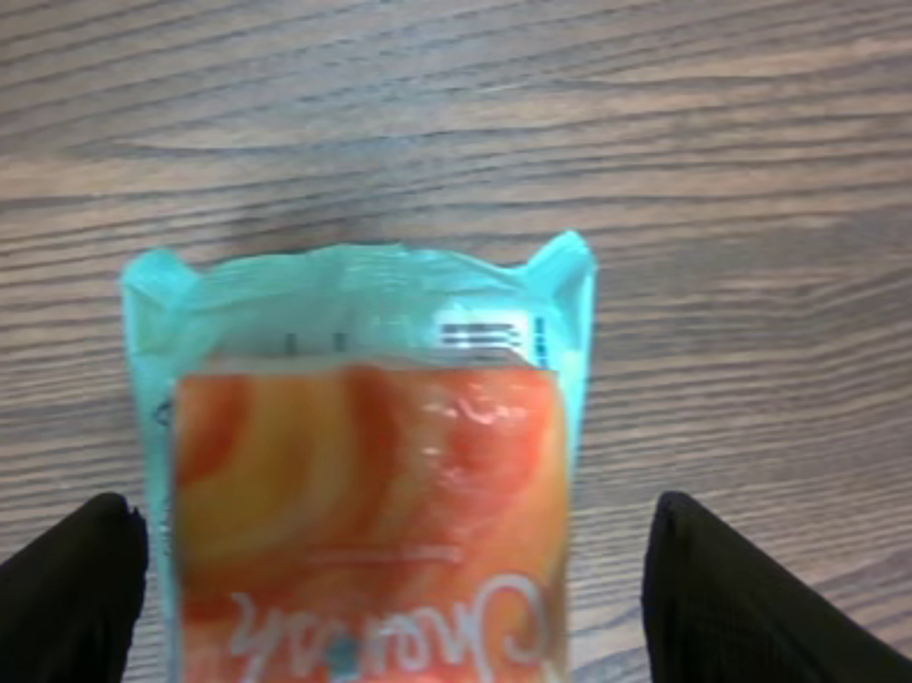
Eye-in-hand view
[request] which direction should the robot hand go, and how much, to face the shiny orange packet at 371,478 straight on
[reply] 0.000 metres left, then 0.007 metres up
